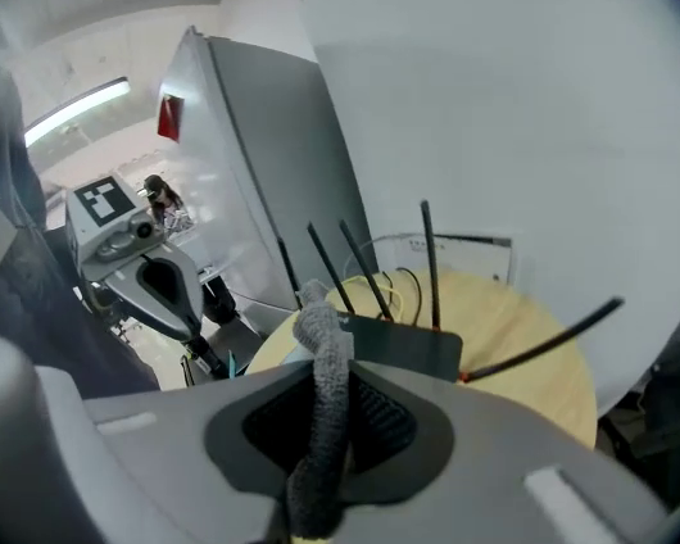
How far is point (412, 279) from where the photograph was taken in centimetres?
48.0

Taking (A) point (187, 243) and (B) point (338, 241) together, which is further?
(A) point (187, 243)

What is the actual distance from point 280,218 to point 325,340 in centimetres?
46.9

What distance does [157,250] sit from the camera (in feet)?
0.546

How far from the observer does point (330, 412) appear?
3.37 inches

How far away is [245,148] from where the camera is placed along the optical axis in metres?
0.392

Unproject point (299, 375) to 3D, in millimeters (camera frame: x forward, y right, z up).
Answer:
(83, -19, -49)

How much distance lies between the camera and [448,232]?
44.4 centimetres

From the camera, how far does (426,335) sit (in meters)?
0.270

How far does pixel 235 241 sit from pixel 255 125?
34.8 centimetres

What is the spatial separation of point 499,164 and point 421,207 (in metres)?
0.272

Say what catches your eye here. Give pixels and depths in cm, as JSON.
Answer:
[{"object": "grey cloth", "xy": [318, 379], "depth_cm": 8.7}]

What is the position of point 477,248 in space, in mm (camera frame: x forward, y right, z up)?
(391, 315, 53)

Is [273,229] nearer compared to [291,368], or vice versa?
[291,368]

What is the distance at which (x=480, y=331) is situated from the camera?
0.285 meters

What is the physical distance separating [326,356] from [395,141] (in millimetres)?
510

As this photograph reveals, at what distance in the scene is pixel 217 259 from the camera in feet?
2.582
